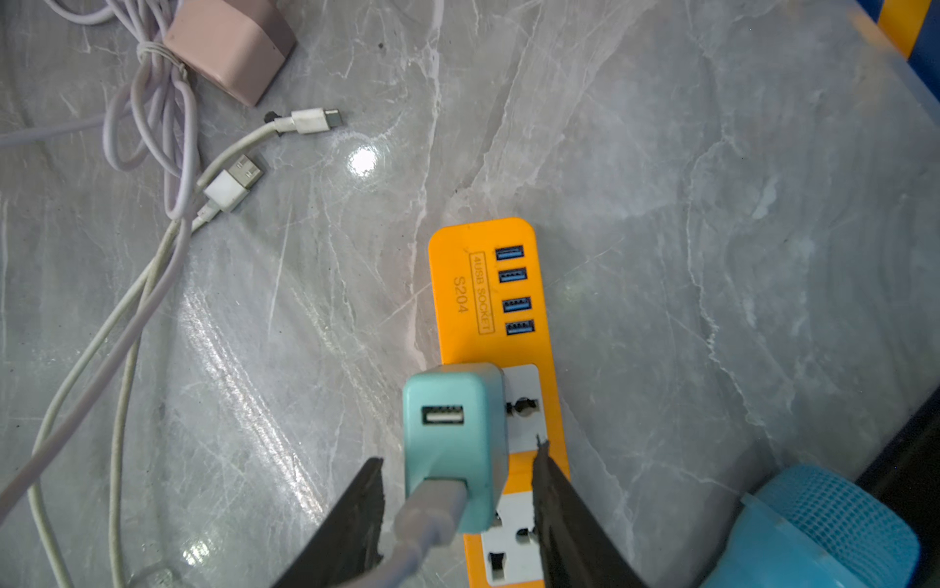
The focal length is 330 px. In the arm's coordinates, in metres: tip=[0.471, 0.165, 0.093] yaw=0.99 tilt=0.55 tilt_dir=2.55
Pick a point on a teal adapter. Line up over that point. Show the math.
Teal adapter: pixel (455, 423)
Going straight down, the gripper lands at: (462, 474)
Offset right in the picture ≈ -0.002 m
Offset up in the picture ≈ 0.013 m
Picture right, in the arm's axes = (cos(yaw), sin(yaw)) = (cos(0.99), sin(0.99)) = (0.549, 0.836)
Picture up, in the arm's axes = (-sin(yaw), cos(yaw)) = (-0.836, 0.549)
Move = offset right · picture right + offset up · picture up = -0.002 · (0.549, 0.836) + 0.013 · (-0.836, 0.549) = (-0.012, 0.005) m
Target = tip + move = (0.471, 0.165) + (-0.012, 0.005) = (0.459, 0.170) m
Length of the move = √((-0.012)² + 0.005²) = 0.013 m
Lined up to begin with (within 0.02 m)? 0.013 < 0.02, so yes
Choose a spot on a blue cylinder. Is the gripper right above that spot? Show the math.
Blue cylinder: pixel (823, 528)
Going straight down, the gripper lands at: (462, 474)
Offset right in the picture ≈ 0.146 m
Offset up in the picture ≈ -0.035 m
Picture right, in the arm's axes = (cos(yaw), sin(yaw)) = (cos(0.99), sin(0.99)) = (0.549, 0.836)
Picture up, in the arm's axes = (-sin(yaw), cos(yaw)) = (-0.836, 0.549)
Move = offset right · picture right + offset up · picture up = 0.146 · (0.549, 0.836) + (-0.035) · (-0.836, 0.549) = (0.109, 0.103) m
Target = tip + move = (0.471, 0.165) + (0.109, 0.103) = (0.580, 0.268) m
Length of the move = √(0.109² + 0.103²) = 0.150 m
Lined up (within 0.02 m)? 0.150 ≥ 0.02, so no
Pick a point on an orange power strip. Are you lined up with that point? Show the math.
Orange power strip: pixel (457, 305)
Going straight down, the gripper lands at: (462, 474)
Offset right in the picture ≈ -0.002 m
Offset up in the picture ≈ 0.047 m
Picture right, in the arm's axes = (cos(yaw), sin(yaw)) = (cos(0.99), sin(0.99)) = (0.549, 0.836)
Picture up, in the arm's axes = (-sin(yaw), cos(yaw)) = (-0.836, 0.549)
Move = offset right · picture right + offset up · picture up = -0.002 · (0.549, 0.836) + 0.047 · (-0.836, 0.549) = (-0.040, 0.024) m
Target = tip + move = (0.471, 0.165) + (-0.040, 0.024) = (0.431, 0.189) m
Length of the move = √((-0.040)² + 0.024²) = 0.047 m
Lined up (within 0.02 m)? 0.047 ≥ 0.02, so no
